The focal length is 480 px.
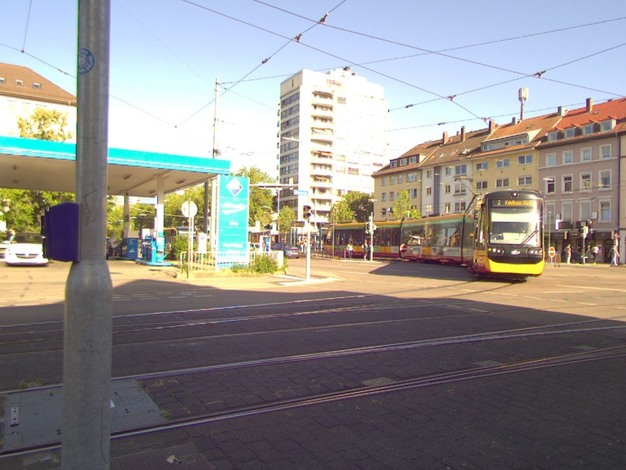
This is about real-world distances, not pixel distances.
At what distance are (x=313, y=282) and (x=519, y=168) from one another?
191 feet

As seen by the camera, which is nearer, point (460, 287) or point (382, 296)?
point (382, 296)

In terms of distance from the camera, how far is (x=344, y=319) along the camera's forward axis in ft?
26.8

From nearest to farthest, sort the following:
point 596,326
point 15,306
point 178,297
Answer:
point 596,326
point 15,306
point 178,297

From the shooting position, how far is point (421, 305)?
10.4 m

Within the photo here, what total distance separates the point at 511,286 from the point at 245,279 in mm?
8794

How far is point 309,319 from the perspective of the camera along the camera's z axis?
8121mm

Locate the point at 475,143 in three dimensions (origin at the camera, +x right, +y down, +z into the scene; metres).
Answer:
(24.83, -13.37, 74.45)

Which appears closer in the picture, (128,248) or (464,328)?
(464,328)

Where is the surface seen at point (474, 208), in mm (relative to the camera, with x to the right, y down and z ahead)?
(6337, -1001, 19191)

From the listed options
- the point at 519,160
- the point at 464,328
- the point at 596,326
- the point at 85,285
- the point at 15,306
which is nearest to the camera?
the point at 464,328

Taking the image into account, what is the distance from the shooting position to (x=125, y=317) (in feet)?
26.8

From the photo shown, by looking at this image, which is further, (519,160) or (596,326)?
(519,160)

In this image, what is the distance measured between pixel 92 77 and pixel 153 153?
21825 millimetres

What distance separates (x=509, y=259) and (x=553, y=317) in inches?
375

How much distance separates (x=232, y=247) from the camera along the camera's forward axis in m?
19.8

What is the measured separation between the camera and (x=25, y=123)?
50983mm

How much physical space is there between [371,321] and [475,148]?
230ft

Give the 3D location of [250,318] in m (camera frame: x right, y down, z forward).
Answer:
(-1.09, 1.38, 8.18)

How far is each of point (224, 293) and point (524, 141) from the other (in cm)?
6246

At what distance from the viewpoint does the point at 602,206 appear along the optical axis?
57722 mm

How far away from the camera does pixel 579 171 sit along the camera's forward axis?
196ft

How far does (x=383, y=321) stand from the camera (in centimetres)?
811
